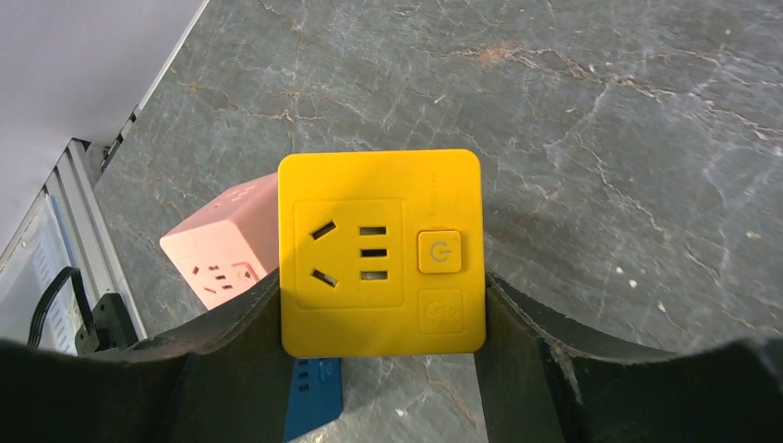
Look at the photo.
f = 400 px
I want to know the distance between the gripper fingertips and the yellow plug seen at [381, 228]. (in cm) Looks like 3.9 cm.
